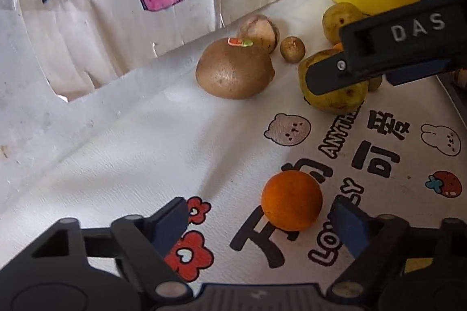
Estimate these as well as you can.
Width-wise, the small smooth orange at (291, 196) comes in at 3.3 centimeters.
